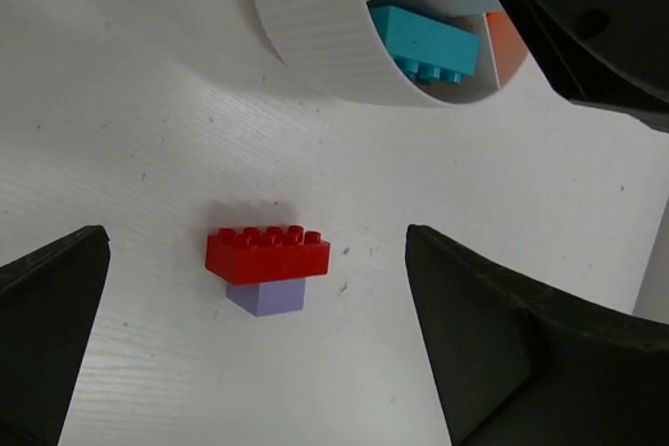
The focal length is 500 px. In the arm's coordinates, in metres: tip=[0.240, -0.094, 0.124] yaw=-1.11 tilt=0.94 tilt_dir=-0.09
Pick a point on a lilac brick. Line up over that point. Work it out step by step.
Lilac brick: pixel (282, 296)
Where the gripper would land: (122, 190)
Offset right in the picture ≈ 0.076 m
Offset up in the picture ≈ -0.062 m
Picture right, in the arm's axes = (cos(yaw), sin(yaw)) = (cos(-1.11), sin(-1.11)) = (0.445, -0.896)
Picture up, in the arm's axes = (-sin(yaw), cos(yaw)) = (0.896, 0.445)
Move = offset right × picture right + offset up × picture up = 0.076 × (0.445, -0.896) + (-0.062) × (0.896, 0.445) = (-0.022, -0.096) m
Target = tip + move = (0.240, -0.094) + (-0.022, -0.096) = (0.218, -0.190) m
Length of the move = √((-0.022)² + (-0.096)²) = 0.098 m
Already lined up (within 0.02 m)? 0.098 ≥ 0.02, so no
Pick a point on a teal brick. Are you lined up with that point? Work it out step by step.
Teal brick: pixel (432, 51)
Where the gripper would land: (122, 190)
Offset right in the picture ≈ 0.113 m
Offset up in the picture ≈ 0.063 m
Picture right, in the arm's axes = (cos(yaw), sin(yaw)) = (cos(-1.11), sin(-1.11)) = (0.445, -0.896)
Picture up, in the arm's axes = (-sin(yaw), cos(yaw)) = (0.896, 0.445)
Move = offset right × picture right + offset up × picture up = 0.113 × (0.445, -0.896) + 0.063 × (0.896, 0.445) = (0.107, -0.073) m
Target = tip + move = (0.240, -0.094) + (0.107, -0.073) = (0.347, -0.167) m
Length of the move = √(0.107² + (-0.073)²) = 0.130 m
Lined up (within 0.02 m)? 0.130 ≥ 0.02, so no
